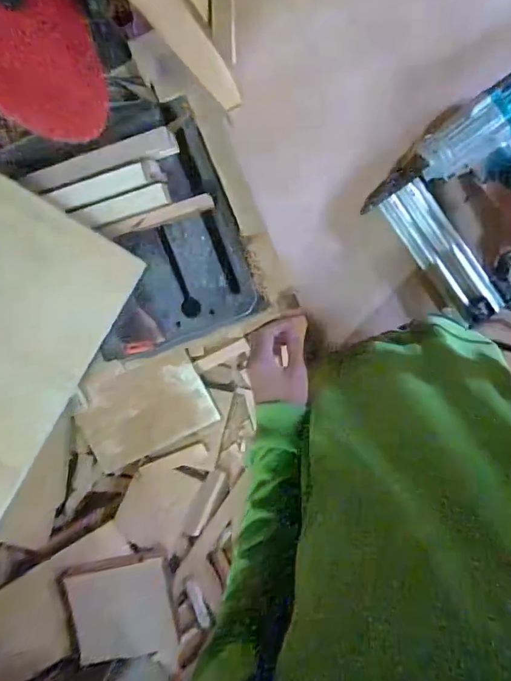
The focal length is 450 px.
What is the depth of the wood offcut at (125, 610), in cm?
127.9
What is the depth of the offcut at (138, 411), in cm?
134.7
